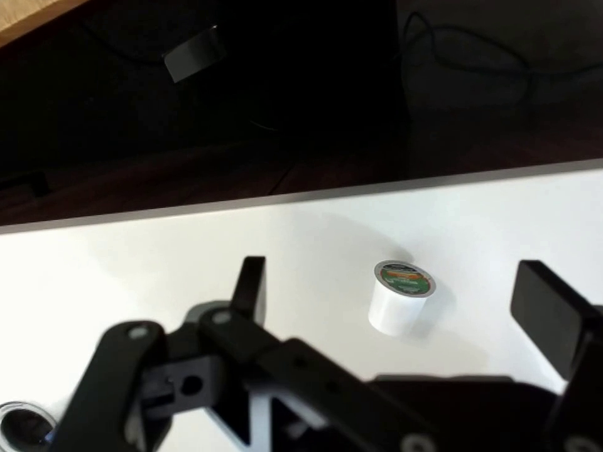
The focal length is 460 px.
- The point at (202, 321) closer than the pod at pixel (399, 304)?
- yes
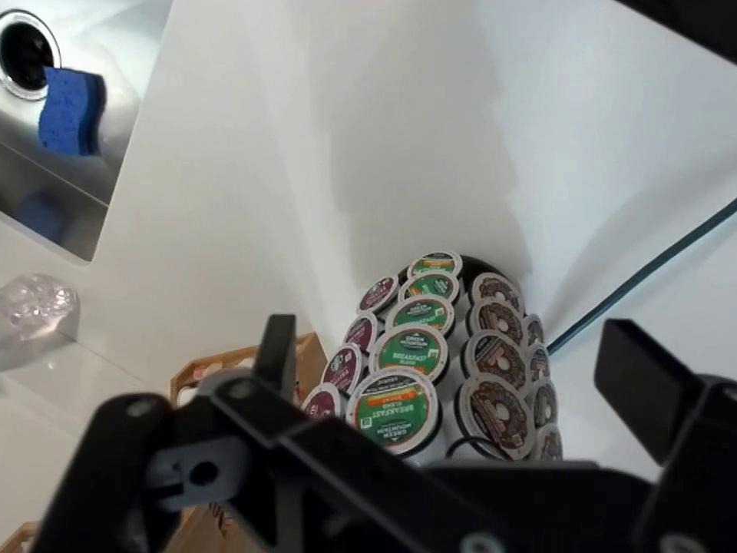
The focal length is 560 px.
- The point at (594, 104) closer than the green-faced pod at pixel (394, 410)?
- no
